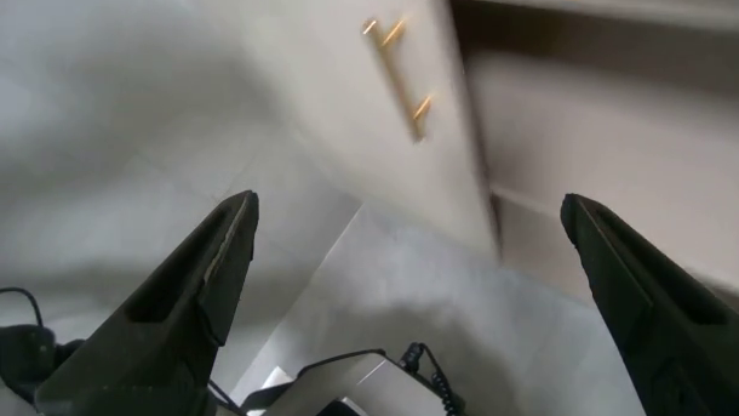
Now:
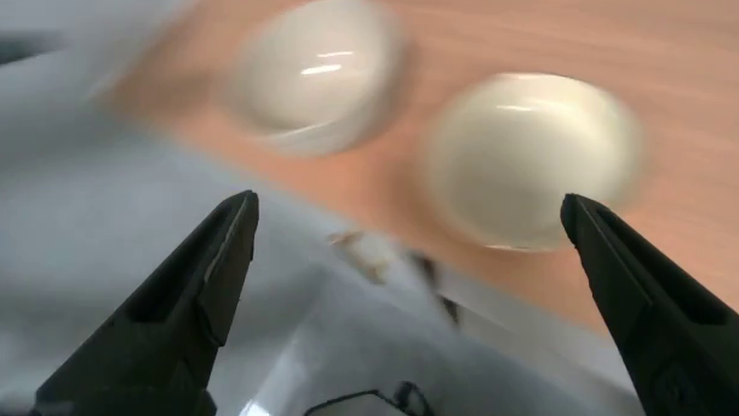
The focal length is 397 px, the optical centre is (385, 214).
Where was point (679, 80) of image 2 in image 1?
out of view
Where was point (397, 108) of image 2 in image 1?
out of view
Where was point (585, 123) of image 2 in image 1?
out of view
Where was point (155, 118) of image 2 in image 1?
out of view
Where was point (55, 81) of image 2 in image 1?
out of view
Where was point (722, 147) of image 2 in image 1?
out of view
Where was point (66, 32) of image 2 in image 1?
out of view
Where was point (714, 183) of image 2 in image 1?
out of view
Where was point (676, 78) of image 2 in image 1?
out of view
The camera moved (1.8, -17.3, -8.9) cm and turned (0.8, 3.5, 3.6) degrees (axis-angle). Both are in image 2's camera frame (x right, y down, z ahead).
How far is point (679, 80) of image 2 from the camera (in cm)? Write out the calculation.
Match in image 1: out of view, so can't triangulate
Depth ≈ 29.8 cm
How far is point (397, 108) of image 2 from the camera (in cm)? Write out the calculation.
Match in image 1: out of view, so can't triangulate
Depth ≈ 36.1 cm
